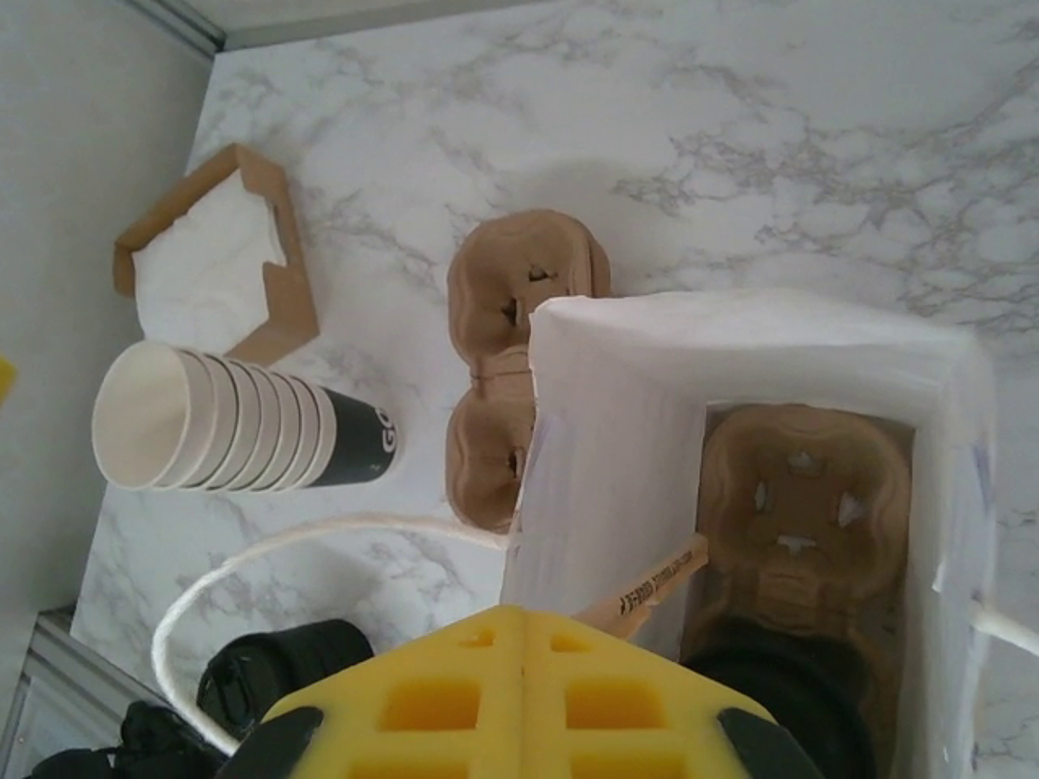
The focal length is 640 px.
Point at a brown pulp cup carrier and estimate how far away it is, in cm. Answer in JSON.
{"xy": [528, 258], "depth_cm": 44.8}
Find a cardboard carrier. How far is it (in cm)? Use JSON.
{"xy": [809, 430], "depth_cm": 35.3}
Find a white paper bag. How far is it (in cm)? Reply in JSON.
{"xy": [629, 372], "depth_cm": 25.9}
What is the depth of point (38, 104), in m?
0.662
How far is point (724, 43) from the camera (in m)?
0.461
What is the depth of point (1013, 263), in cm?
36.0
